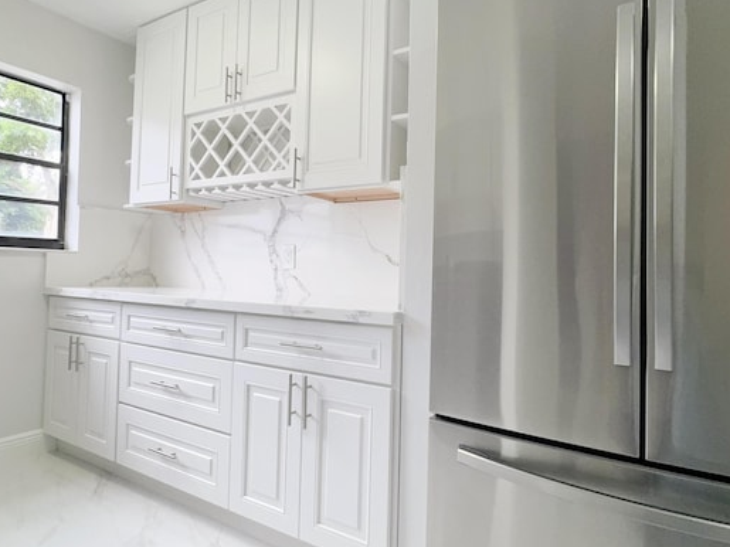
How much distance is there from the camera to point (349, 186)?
193cm

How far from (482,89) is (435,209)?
295 mm

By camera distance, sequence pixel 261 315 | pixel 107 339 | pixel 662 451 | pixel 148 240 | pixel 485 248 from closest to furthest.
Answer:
pixel 662 451
pixel 485 248
pixel 261 315
pixel 107 339
pixel 148 240

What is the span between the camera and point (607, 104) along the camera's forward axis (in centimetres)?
92

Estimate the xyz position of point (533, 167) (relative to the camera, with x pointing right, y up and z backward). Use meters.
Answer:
(0.36, 0.23, -1.01)

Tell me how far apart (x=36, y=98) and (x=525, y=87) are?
281 centimetres

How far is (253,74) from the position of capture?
2.20 m

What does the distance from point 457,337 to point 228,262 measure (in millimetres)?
1910

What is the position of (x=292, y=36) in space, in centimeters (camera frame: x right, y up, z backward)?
(-33, 108, -208)

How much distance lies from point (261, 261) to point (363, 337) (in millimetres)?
1216

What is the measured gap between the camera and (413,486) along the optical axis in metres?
1.49

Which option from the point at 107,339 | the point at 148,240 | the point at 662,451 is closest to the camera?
the point at 662,451

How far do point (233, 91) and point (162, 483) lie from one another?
1875 mm

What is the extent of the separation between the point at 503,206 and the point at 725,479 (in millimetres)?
620

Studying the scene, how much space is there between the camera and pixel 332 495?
1601mm

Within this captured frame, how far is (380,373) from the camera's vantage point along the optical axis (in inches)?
60.4

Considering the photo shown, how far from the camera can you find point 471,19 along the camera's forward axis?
1.11 m

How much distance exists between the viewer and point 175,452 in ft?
6.54

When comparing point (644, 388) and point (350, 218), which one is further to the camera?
point (350, 218)

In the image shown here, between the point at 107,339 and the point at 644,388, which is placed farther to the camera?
the point at 107,339

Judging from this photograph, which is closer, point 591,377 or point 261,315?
point 591,377

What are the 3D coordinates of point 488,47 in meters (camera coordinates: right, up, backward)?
(0.28, 0.53, -1.08)

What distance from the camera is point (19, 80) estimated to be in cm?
252
